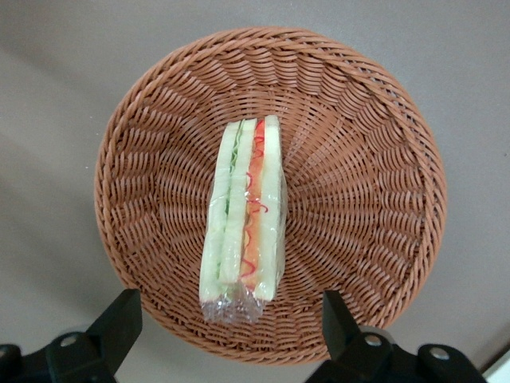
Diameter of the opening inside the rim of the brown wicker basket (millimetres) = 273
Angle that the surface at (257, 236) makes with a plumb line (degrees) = 49
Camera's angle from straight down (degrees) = 16
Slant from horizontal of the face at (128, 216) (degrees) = 60
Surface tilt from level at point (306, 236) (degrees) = 3
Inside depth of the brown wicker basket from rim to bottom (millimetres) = 46
